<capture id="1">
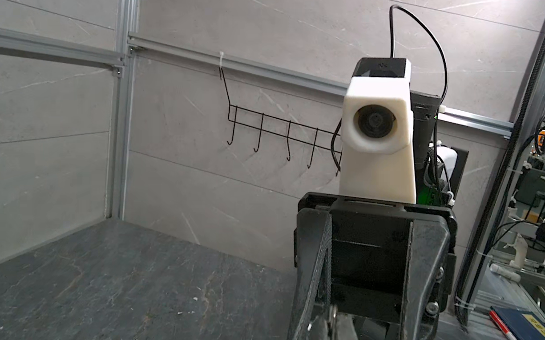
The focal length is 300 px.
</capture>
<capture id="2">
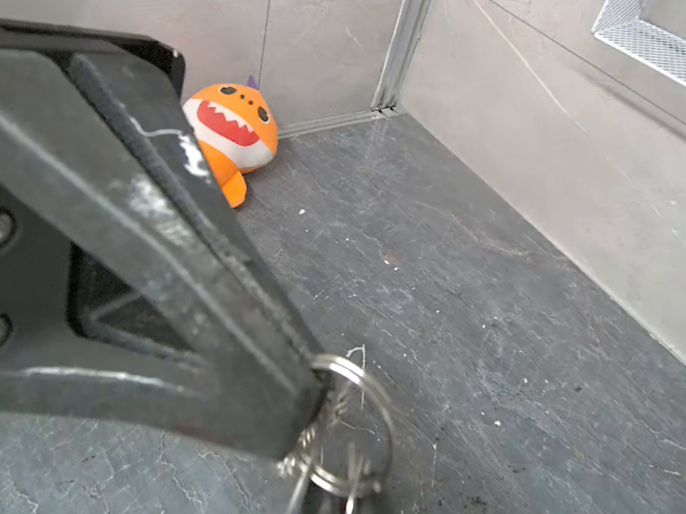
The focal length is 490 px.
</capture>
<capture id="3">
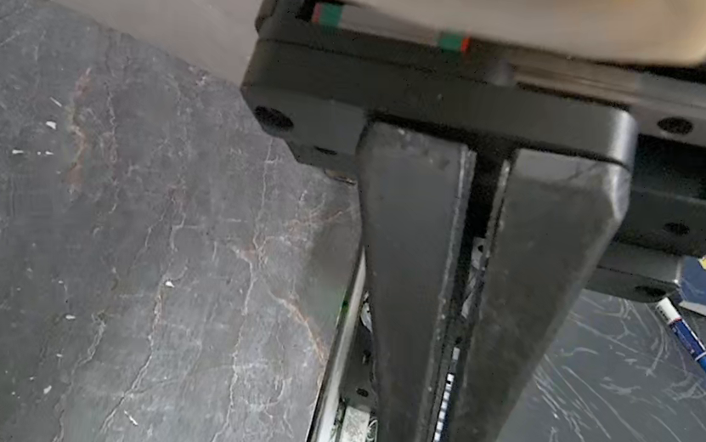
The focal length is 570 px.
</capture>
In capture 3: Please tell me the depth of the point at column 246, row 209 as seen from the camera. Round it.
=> 61 cm.
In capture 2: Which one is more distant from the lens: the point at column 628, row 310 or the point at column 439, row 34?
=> The point at column 439, row 34.
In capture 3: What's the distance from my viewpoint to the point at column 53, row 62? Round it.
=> 66 cm.
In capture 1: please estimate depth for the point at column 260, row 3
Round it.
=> 77 cm.
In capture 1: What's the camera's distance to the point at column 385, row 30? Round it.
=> 67 cm.
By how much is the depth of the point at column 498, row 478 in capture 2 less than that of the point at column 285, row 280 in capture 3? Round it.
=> 9 cm.
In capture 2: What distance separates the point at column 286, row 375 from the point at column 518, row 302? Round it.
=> 60 cm.
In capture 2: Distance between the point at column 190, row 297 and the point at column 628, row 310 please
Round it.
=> 74 cm.
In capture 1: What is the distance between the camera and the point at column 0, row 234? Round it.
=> 75 cm.
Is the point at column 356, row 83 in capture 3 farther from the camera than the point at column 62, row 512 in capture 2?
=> No.
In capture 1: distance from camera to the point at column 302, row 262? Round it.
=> 15 cm.
